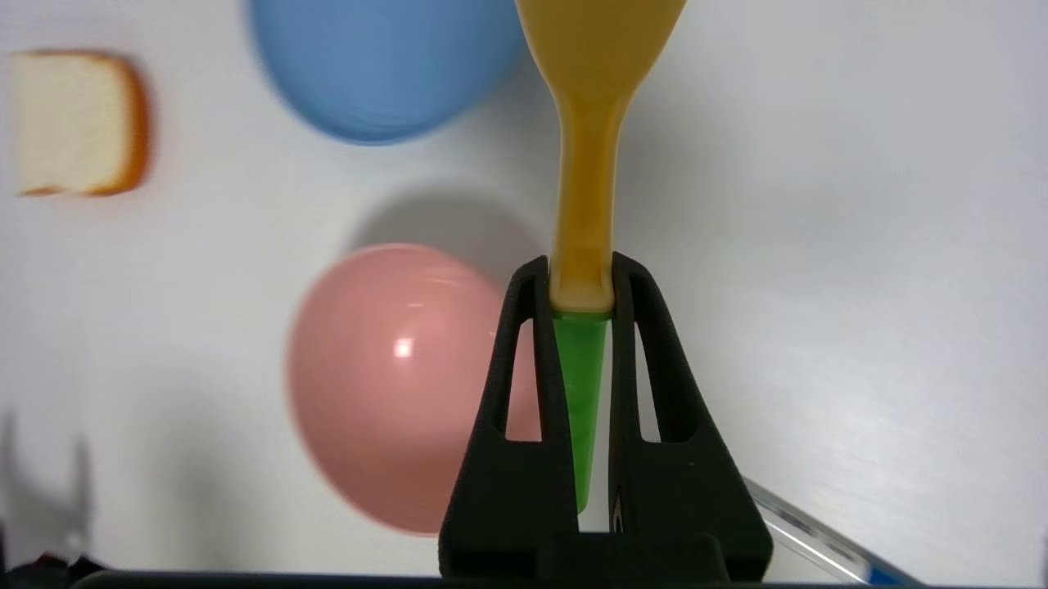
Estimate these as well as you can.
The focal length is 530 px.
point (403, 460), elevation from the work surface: 29 mm.
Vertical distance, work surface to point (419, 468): 27 mm.
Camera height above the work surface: 296 mm.
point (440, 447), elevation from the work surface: 16 mm.
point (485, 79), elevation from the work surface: 17 mm.
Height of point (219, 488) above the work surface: 0 mm.
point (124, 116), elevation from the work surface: 23 mm.
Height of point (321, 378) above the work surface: 54 mm.
